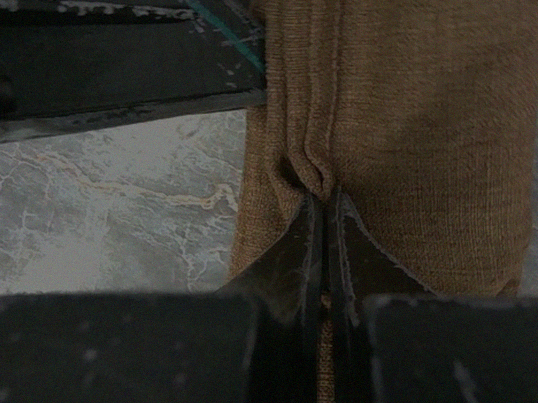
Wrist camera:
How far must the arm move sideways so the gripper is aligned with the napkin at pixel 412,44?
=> right: 0.024 meters
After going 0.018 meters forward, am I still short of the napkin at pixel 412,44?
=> yes
